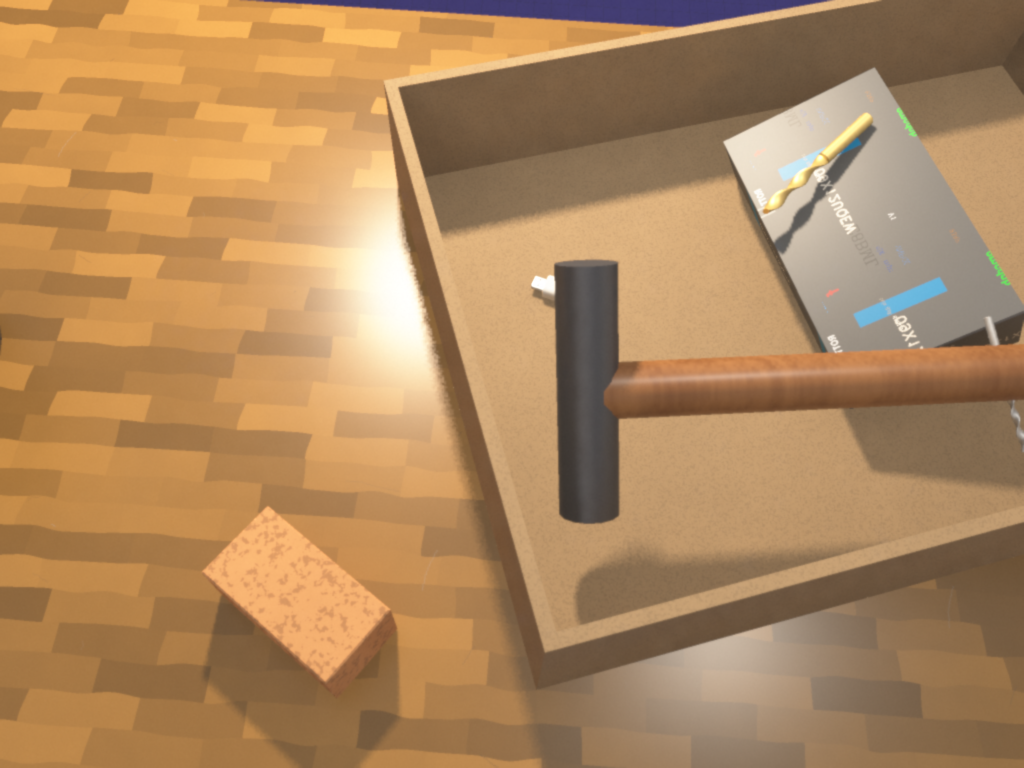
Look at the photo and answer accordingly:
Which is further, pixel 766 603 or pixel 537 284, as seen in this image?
pixel 537 284

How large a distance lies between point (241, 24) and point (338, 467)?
0.324 metres

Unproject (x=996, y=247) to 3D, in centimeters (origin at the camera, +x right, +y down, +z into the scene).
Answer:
(27.4, -7.7, 52.7)

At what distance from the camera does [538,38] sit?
604 millimetres

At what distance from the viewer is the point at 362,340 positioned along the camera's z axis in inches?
19.41

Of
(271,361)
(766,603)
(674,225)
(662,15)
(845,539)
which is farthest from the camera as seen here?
(662,15)

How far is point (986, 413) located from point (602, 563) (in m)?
0.216

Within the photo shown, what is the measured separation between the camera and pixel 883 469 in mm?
460

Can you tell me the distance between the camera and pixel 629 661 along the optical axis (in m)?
0.410

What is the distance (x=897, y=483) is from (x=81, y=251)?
17.70 inches

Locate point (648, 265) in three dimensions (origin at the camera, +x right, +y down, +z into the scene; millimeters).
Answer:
(76, -66, 516)

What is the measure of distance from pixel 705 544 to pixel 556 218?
20.4cm

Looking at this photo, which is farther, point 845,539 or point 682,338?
point 682,338

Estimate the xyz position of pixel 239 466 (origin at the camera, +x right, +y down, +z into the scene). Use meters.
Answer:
(-0.134, 0.041, 0.457)

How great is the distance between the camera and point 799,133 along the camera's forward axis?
499 millimetres

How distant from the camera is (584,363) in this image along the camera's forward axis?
15.03 inches

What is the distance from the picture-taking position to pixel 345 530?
1.453 ft

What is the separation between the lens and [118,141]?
1.821ft

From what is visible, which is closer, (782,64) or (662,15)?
(782,64)

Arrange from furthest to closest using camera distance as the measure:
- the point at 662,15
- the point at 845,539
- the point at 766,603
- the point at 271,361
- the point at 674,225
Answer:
1. the point at 662,15
2. the point at 674,225
3. the point at 271,361
4. the point at 845,539
5. the point at 766,603

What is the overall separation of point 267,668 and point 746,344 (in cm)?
28.7

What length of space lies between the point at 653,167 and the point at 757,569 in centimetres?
24.5

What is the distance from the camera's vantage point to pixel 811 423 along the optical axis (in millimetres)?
471
